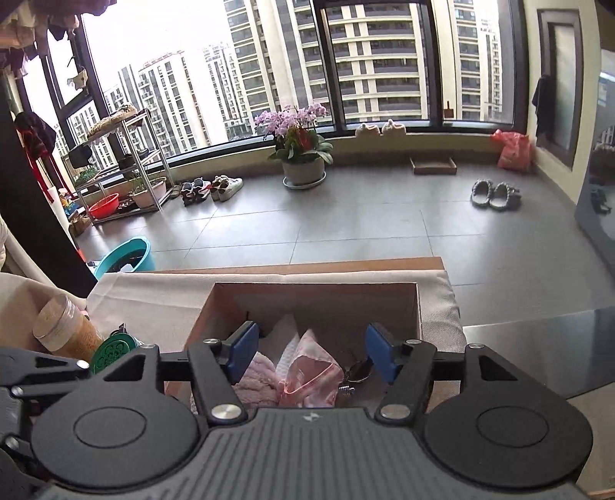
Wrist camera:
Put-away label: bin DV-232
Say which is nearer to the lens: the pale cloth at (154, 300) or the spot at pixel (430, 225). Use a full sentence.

The nearer to the camera, of the pale cloth at (154, 300) and the spot at pixel (430, 225), is the pale cloth at (154, 300).

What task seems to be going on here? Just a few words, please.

Handling items in an open box

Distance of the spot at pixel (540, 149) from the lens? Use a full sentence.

The distance from the camera to the spot at pixel (540, 149) is 1.32m.

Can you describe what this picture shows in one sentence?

A black two-fingered gripper is held over an open box with pink fabric inside, in a tiled room with large windows looking out on tall apartment buildings.

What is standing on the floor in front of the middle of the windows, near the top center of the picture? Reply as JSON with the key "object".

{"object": "potted plant with pink flowers"}

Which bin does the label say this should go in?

The label says it should go in bin DV-232.

